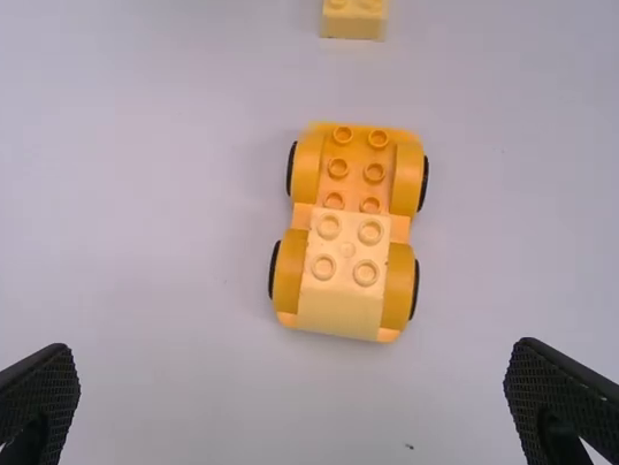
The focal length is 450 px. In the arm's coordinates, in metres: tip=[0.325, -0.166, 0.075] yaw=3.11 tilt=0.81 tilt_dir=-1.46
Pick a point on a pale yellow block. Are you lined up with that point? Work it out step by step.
Pale yellow block: pixel (345, 263)
Going straight down, the gripper lands at: (329, 365)
Offset right in the picture ≈ 0.011 m
Offset up in the picture ≈ 0.037 m
Picture right, in the arm's axes = (cos(yaw), sin(yaw)) = (cos(3.11), sin(3.11)) = (-1.000, 0.032)
Picture up, in the arm's axes = (-sin(yaw), cos(yaw)) = (-0.032, -1.000)
Move = offset right × picture right + offset up × picture up = 0.011 × (-1.000, 0.032) + 0.037 × (-0.032, -1.000) = (-0.012, -0.037) m
New position = tip + move = (0.325, -0.166) + (-0.012, -0.037) = (0.313, -0.203) m
Distance to move = √((-0.012)² + (-0.037)²) = 0.039 m
Lined up (within 0.02 m)? 0.039 ≥ 0.02, so no
